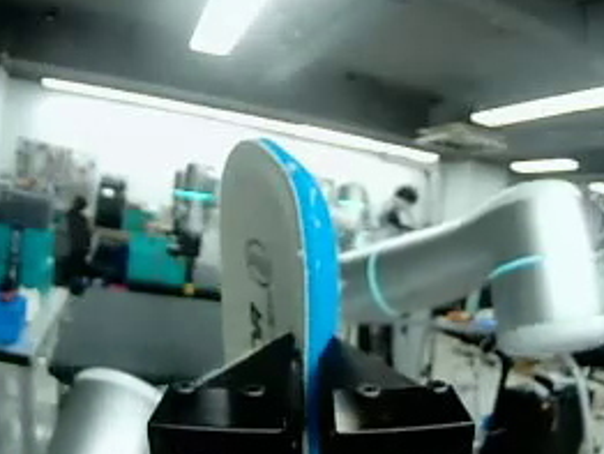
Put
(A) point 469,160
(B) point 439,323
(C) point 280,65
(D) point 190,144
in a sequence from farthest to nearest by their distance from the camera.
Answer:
(A) point 469,160 > (D) point 190,144 > (C) point 280,65 > (B) point 439,323

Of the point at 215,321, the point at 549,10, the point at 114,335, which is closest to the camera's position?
the point at 114,335

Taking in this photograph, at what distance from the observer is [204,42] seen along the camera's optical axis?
333.5 centimetres

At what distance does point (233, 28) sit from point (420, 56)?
2513mm

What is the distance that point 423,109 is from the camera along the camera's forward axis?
6.15 m

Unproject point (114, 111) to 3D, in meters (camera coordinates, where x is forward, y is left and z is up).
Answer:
(5.485, 2.280, 1.349)

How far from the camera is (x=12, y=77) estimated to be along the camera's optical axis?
16.698 feet

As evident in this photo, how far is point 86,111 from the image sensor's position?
5.39 meters

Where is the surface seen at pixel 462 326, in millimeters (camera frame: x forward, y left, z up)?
(2545, -869, -557)

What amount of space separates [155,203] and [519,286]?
553.9 centimetres

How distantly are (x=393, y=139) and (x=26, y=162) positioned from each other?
15.001ft

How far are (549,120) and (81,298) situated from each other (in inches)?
222.49

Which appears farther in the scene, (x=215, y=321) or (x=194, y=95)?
(x=194, y=95)

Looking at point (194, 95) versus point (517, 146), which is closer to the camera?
point (194, 95)

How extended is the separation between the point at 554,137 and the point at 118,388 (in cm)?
672.0

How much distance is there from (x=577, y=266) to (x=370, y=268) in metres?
0.24

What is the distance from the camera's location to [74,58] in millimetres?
4928

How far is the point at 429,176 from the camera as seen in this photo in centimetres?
647.2

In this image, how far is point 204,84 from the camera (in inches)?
212.51

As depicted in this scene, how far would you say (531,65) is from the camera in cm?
439.4

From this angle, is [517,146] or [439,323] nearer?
[439,323]

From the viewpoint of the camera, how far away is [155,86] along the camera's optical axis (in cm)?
527.9

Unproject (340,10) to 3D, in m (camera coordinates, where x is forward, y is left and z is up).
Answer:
(3.677, -0.310, 1.747)
